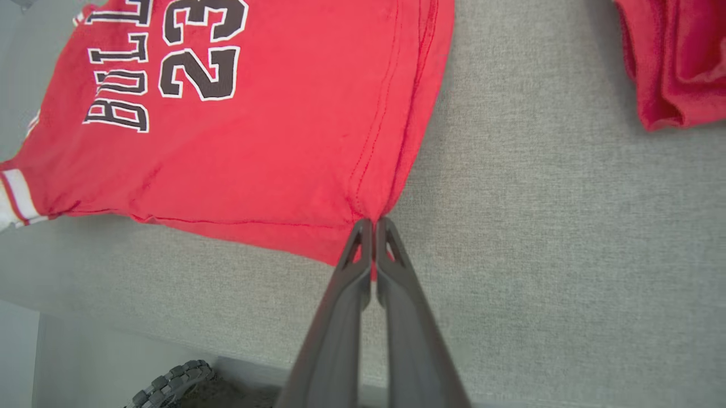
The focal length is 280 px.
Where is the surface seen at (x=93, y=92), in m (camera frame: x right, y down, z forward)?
(-0.253, -0.104, 0.250)

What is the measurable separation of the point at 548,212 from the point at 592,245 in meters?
0.031

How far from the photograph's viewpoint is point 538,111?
0.175 meters

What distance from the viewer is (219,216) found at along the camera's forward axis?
214mm

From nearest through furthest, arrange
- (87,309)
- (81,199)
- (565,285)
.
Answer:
(565,285), (81,199), (87,309)

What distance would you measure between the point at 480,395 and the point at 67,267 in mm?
413

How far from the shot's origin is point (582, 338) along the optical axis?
165mm

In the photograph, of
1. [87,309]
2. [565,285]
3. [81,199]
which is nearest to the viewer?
[565,285]

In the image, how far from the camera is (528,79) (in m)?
0.179

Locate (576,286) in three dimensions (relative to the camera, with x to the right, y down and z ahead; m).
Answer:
(0.129, 0.051, 0.164)

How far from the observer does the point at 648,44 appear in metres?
0.136

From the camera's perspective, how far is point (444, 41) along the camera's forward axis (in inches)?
7.04

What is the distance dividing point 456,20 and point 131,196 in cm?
29.3

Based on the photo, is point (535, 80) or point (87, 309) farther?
point (87, 309)

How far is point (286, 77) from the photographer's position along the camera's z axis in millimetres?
213

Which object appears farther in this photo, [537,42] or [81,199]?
[81,199]

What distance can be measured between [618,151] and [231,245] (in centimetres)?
27.4

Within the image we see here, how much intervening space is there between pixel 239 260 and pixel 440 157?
17.3 cm

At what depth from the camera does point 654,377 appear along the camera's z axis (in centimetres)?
15.6

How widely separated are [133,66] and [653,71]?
0.377m

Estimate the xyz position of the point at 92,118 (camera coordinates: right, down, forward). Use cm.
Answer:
(-24.6, -7.7, 24.3)

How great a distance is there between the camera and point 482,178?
0.179 metres

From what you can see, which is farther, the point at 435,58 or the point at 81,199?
the point at 81,199
